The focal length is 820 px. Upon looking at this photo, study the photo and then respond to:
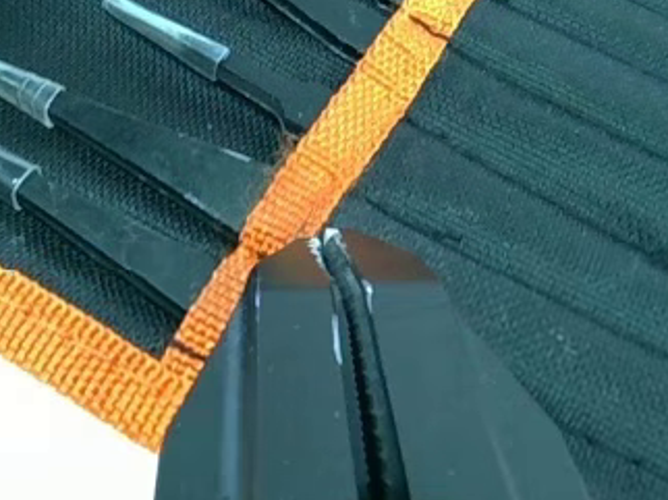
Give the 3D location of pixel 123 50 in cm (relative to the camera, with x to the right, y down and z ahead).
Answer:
(-3.4, -3.2, 12.6)

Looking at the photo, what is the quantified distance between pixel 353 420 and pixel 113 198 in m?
0.06

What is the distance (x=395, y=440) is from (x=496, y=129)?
0.07 meters

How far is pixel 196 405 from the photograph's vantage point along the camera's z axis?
67mm

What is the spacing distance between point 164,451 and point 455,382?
24mm

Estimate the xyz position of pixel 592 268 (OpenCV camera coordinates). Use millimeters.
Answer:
(34, 2, 114)

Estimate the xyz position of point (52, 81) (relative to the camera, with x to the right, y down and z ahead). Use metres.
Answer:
(-0.044, -0.026, 0.122)

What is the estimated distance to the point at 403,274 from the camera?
80 mm

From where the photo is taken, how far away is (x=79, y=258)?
0.349ft

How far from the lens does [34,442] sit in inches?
3.86

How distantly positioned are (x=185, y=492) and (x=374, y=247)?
3.5 centimetres

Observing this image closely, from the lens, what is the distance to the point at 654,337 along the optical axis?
11.0 centimetres

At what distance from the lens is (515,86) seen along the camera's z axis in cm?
12.6

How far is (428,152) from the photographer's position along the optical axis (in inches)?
4.71

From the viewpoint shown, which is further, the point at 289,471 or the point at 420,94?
the point at 420,94

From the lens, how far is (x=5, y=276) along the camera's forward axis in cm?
10.2

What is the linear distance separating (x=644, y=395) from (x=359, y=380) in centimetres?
5.1

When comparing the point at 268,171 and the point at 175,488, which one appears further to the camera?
the point at 268,171

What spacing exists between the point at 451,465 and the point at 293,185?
0.06 m

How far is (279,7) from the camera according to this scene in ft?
0.44
